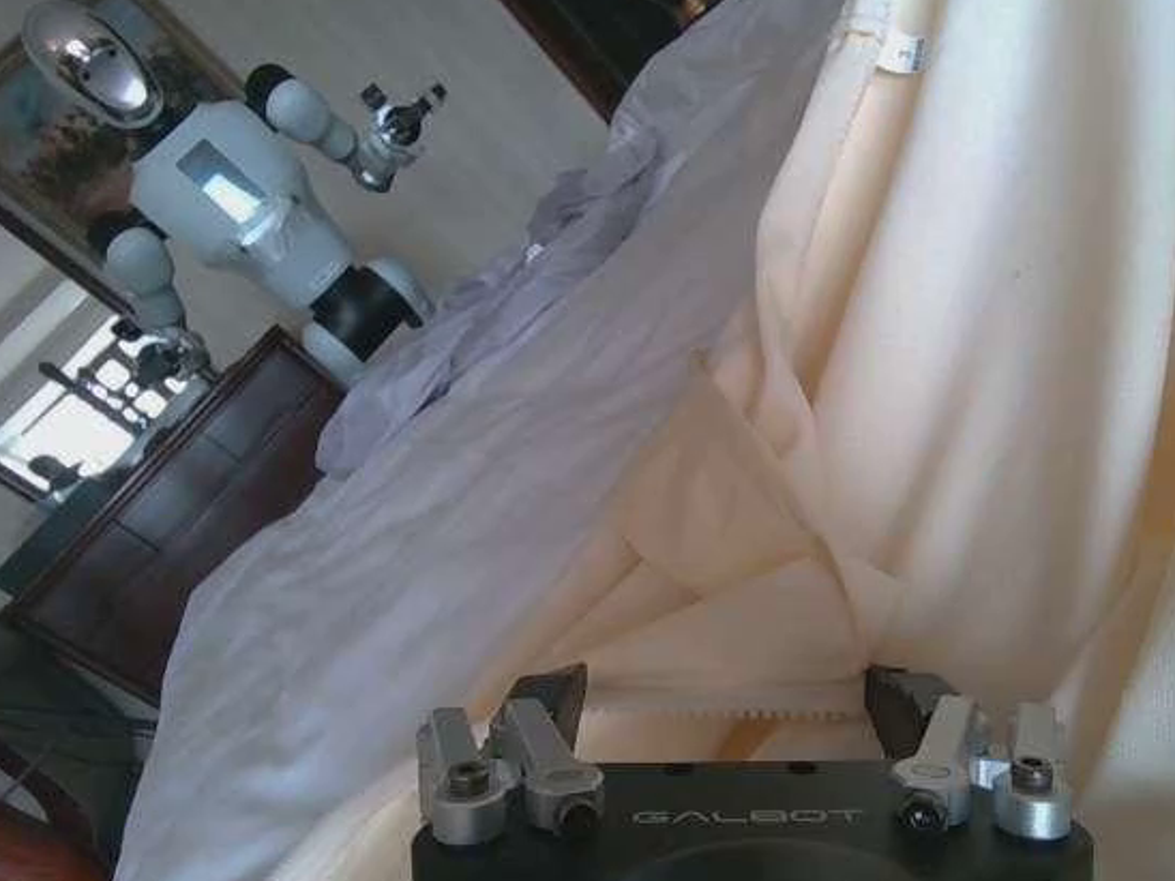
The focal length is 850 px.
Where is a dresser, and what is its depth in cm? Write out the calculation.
Pixel: (103, 592)
Opposite edges: (63, 657), (291, 340)
Size in pixels = sqrt((291 - 63)**2 + (657 - 340)**2) = 390 px
True size ~ 115.6 cm
Distance from the camera = focal length * true size / size in pixels = 850 * 115.6 / 390 = 251.9 cm
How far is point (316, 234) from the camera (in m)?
1.686
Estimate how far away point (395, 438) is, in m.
1.057
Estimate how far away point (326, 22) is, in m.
3.050
